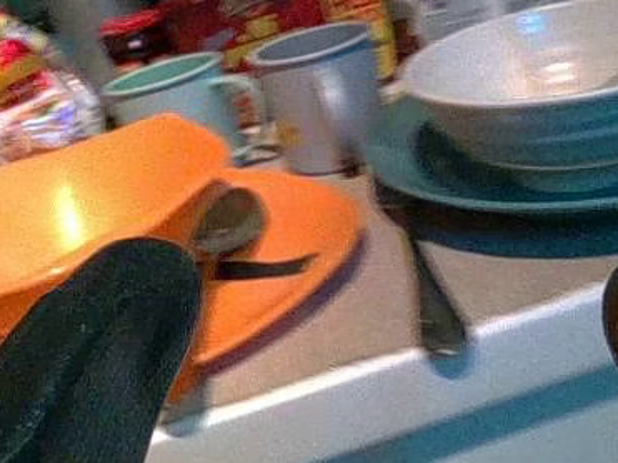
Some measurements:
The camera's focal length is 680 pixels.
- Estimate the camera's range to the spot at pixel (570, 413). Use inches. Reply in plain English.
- Estimated at 11.6 inches.
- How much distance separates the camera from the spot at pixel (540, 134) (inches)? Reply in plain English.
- It's 10.4 inches away.
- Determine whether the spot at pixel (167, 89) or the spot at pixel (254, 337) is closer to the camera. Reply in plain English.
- That would be the spot at pixel (254, 337).
